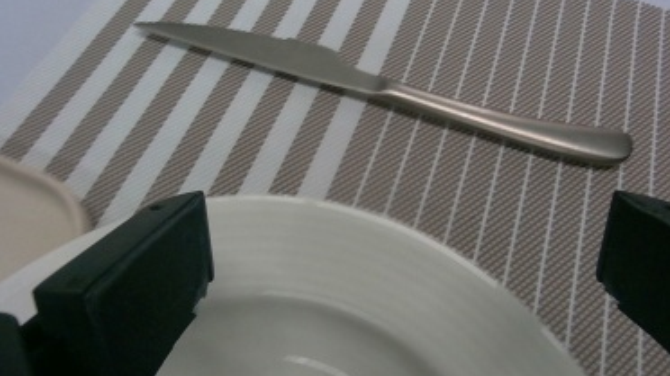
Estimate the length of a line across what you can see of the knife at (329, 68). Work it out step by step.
Actual size ≈ 21.8 cm
Edge pixels: (164, 21), (630, 154)
Size in the image = √((630 − 164)² + (154 − 21)²) = 485 px
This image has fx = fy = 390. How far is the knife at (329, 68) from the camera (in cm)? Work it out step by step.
Depth = focal length × actual size ÷ size in the image = 390 × 21.8 ÷ 485 = 17.5 cm
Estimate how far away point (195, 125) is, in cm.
16.7
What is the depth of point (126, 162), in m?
0.159
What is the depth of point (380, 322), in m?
0.112
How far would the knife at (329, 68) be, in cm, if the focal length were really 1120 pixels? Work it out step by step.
Depth = focal length × actual size ÷ size in the image = 1120 × 21.8 ÷ 485 = 50.3 cm
